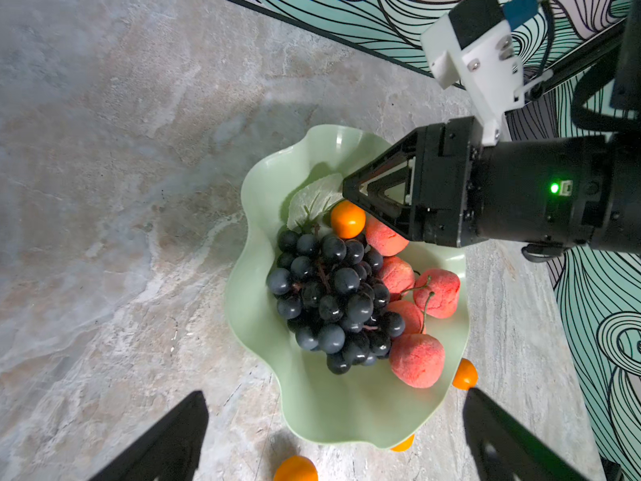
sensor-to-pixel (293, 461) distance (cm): 19.3
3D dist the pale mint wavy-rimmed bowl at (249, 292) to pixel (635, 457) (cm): 79.9
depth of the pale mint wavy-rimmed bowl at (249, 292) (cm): 16.8
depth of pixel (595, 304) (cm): 50.1
